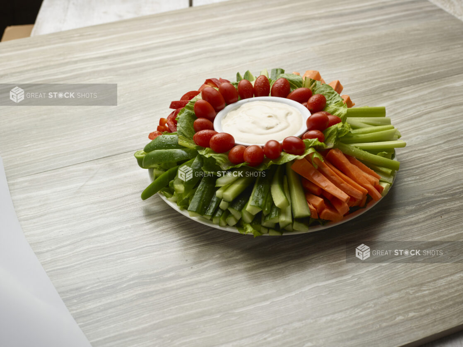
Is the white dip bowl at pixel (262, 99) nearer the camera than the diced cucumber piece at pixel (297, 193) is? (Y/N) N
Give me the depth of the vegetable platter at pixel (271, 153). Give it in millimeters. 796 mm
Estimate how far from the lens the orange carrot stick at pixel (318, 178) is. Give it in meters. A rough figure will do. 0.79 m
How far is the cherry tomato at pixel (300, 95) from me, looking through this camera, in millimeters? 909 mm
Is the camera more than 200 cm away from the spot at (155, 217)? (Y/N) N
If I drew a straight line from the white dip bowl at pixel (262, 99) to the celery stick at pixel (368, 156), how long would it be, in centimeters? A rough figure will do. 17 cm
